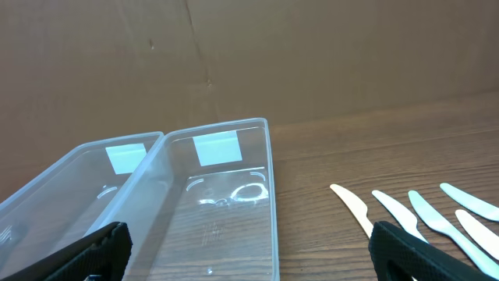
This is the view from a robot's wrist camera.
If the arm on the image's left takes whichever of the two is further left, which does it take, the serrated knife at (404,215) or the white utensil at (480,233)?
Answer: The serrated knife
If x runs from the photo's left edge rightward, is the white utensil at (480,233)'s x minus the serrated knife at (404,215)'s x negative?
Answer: No
